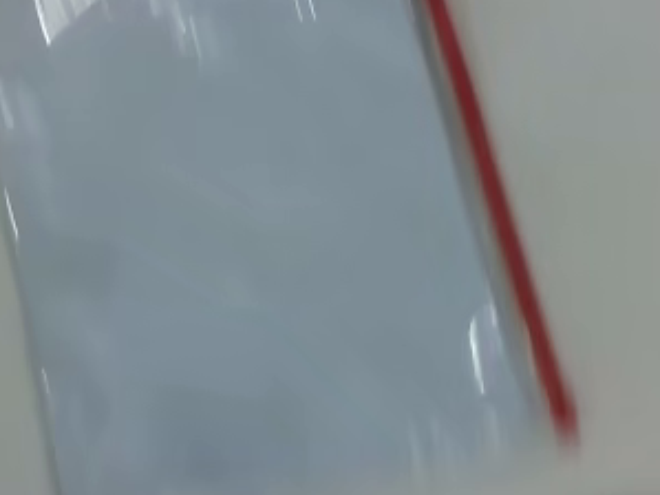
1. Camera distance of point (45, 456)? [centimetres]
62.2
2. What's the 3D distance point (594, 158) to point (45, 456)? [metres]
0.288
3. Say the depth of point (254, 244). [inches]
24.8
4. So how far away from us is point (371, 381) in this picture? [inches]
23.8
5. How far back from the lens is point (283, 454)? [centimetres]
60.3
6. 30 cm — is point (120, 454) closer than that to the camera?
No
